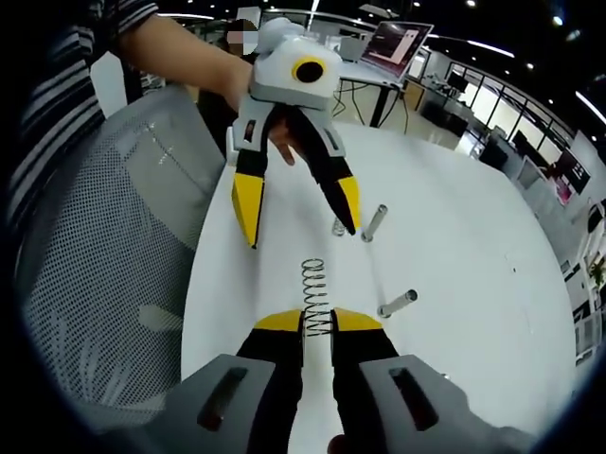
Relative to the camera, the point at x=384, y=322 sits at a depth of 18.9 cm.
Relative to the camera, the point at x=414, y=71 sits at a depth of 347.0 cm.
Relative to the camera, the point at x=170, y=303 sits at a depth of 18.1 cm.
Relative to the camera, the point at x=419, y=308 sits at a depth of 20.1 cm.
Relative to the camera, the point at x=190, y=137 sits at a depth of 25.1 cm.
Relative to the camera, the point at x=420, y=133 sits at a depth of 288.2 cm.
